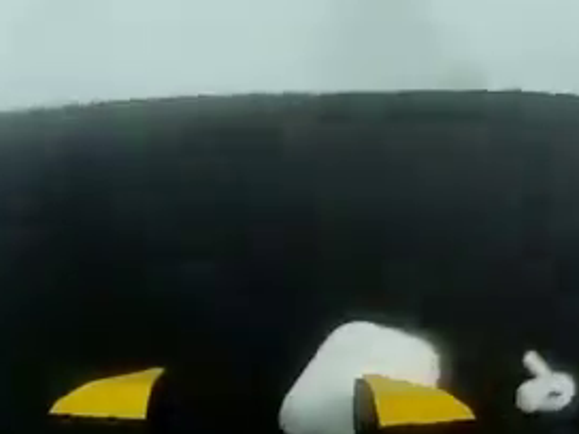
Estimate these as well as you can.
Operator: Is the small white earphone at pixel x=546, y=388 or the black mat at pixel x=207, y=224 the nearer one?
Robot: The small white earphone.
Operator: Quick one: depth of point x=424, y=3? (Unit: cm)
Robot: 55.9cm.
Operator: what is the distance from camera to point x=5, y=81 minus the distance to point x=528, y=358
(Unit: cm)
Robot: 27.2cm.
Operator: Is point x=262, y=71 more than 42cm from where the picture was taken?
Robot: Yep.
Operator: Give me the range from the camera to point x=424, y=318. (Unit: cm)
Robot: 19.4cm.
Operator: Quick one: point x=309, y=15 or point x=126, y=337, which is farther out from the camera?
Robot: Point x=309, y=15.
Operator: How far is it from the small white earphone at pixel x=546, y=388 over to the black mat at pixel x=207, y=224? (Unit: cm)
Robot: 18.5cm.
